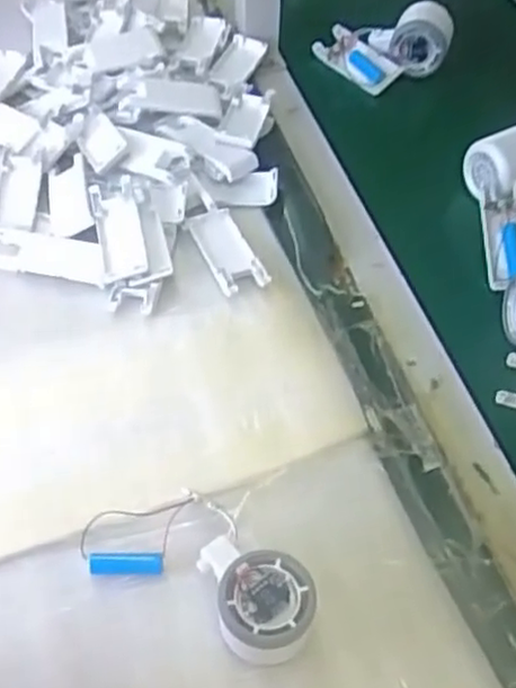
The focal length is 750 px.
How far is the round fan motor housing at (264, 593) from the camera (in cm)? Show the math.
Edges: (258, 550), (259, 666)
True size ≈ 7.4 cm
Size in the image = √((259 − 258)² + (666 − 550)²) = 116 px
Depth = focal length × true size / size in the image = 750 × 7.4 / 116 = 47.8 cm
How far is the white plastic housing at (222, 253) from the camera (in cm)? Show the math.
Edges: (213, 210), (260, 287)
True size ≈ 7.9 cm
Size in the image = √((260 − 213)² + (287 − 210)²) = 90 px
Depth = focal length × true size / size in the image = 750 × 7.9 / 90 = 65.8 cm
